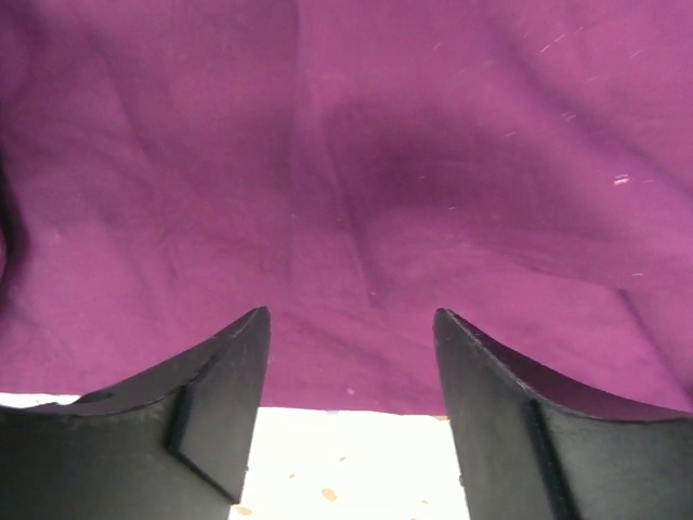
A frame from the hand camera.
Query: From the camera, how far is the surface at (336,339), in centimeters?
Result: 26.2
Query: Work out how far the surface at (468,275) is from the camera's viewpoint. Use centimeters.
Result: 22.9
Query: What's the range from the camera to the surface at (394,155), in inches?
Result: 7.9
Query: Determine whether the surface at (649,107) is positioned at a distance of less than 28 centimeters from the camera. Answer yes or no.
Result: Yes
